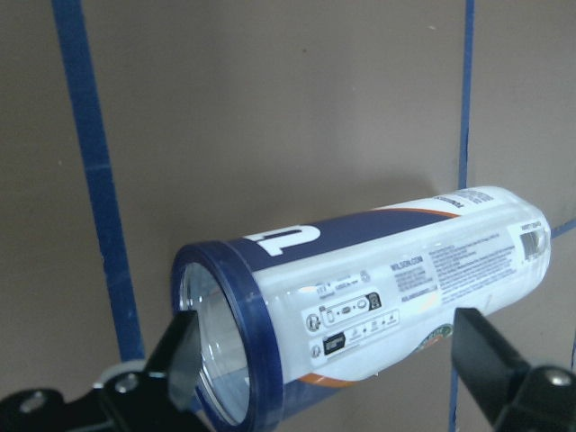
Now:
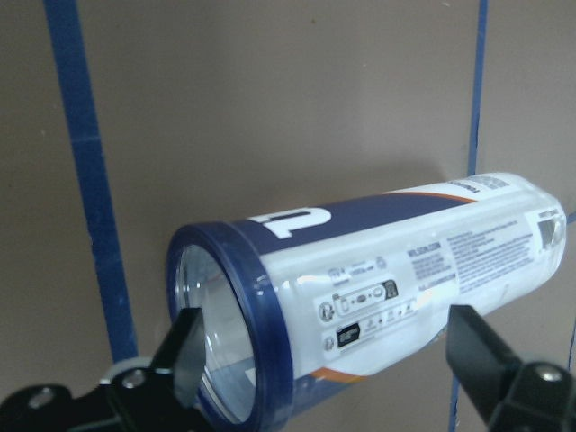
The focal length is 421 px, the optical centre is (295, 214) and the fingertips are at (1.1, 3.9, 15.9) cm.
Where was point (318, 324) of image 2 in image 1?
[306, 334]
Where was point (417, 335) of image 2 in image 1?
[401, 343]
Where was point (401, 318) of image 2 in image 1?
[385, 327]
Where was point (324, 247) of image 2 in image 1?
[312, 263]
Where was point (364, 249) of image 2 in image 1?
[349, 264]
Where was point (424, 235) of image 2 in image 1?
[407, 249]
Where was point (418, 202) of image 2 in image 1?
[404, 218]
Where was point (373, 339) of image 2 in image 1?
[358, 347]
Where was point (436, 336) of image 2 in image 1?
[422, 344]
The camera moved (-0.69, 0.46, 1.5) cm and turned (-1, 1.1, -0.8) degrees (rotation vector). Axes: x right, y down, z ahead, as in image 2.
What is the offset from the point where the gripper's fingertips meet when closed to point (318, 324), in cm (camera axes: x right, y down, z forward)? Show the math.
Same point in image 1: (306, 334)
Lens distortion: small
Without the rotation = (306, 334) rotated by (1, -1.1, 0.8) degrees = (296, 326)
Disparity in x = 296 − 318 = -22 px
Pixels from centre = 296 − 295 = 1 px
Depth = (focal length × move right − pixels from centre × move ahead) ÷ disparity = (421 × (-0.69) − 1 × 1.5) ÷ (-22) = (-290.49 − 1.5) ÷ (-22) = -291.99 ÷ (-22) = 13.3 cm
Right of the camera = (x − centre x) × depth ÷ focal length = (318 − 295) × 13.3 ÷ 421 = 0.7 cm
Down from the camera = (y − centre y) × depth ÷ focal length = (324 − 214) × 13.3 ÷ 421 = 3.5 cm
From the fingertips = (right, down, depth) − fingertips = (0.7, 3.5, 13.3) − (1.1, 3.9, 15.9) = (-0.4, -0.4, -2.6) cm
Between the fingers? yes
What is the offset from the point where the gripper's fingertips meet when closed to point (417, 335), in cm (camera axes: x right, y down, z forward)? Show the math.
Same point in image 1: (401, 343)
Lens distortion: small
Without the rotation = (401, 343) rotated by (1, -1.1, 0.8) degrees = (390, 336)
Disparity in x = 390 − 417 = -27 px
Pixels from centre = 390 − 295 = 95 px
Depth = (focal length × move right − pixels from centre × move ahead) ÷ disparity = (421 × (-0.69) − 95 × 1.5) ÷ (-27) = (-290.49 − 142.5) ÷ (-27) = -432.99 ÷ (-27) = 16.0 cm
Right of the camera = (x − centre x) × depth ÷ focal length = (417 − 295) × 16.0 ÷ 421 = 4.6 cm
Down from the camera = (y − centre y) × depth ÷ focal length = (335 − 214) × 16.0 ÷ 421 = 4.6 cm
From the fingertips = (right, down, depth) − fingertips = (4.6, 4.6, 16.0) − (1.1, 3.9, 15.9) = (3.5, 0.7, 0.1) cm
Between the fingers? maybe
